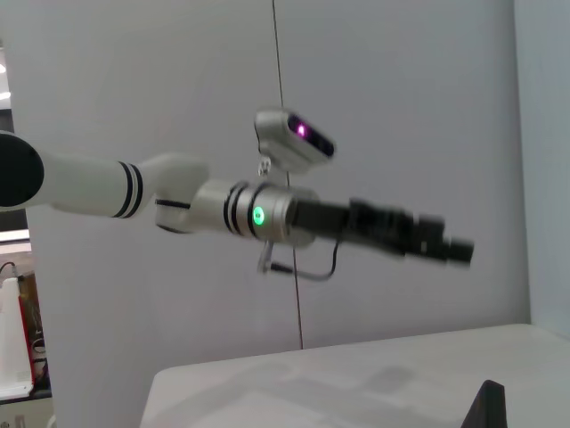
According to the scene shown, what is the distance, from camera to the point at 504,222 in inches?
34.25

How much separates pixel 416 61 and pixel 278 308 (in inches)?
17.17

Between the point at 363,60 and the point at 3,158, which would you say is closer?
the point at 3,158

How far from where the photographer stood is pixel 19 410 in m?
1.921

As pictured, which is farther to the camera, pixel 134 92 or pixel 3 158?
pixel 134 92

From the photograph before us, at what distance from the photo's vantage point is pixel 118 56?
78.1cm

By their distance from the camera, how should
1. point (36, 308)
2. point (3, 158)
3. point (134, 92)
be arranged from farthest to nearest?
1. point (36, 308)
2. point (134, 92)
3. point (3, 158)

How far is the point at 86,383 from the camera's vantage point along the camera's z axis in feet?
2.772

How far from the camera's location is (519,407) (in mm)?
623

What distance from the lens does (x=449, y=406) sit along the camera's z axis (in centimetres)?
63.9

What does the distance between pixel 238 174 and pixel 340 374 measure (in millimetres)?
328

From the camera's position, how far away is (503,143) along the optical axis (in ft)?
2.790

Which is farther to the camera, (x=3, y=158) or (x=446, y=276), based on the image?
(x=446, y=276)

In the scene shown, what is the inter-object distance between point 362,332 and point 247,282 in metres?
0.205

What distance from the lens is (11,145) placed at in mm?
420

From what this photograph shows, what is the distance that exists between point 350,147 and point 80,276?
455 millimetres

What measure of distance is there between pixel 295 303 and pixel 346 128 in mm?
287

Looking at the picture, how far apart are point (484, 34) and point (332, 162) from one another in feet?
0.977

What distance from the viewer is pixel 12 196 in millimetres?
427

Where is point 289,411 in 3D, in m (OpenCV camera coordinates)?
(-0.002, 0.234, 0.650)

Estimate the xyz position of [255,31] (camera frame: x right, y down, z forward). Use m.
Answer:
(-0.053, -0.270, 0.795)

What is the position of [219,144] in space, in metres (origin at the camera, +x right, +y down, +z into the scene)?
(-0.108, -0.108, 0.814)

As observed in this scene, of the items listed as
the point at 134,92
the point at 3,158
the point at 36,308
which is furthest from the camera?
the point at 36,308
